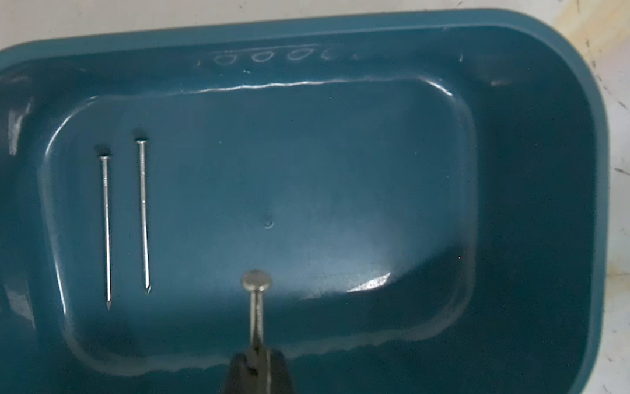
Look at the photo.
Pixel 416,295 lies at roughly 23.3 cm from the camera.
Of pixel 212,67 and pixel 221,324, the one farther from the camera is pixel 221,324.
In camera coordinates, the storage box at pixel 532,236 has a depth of 19.7 cm.
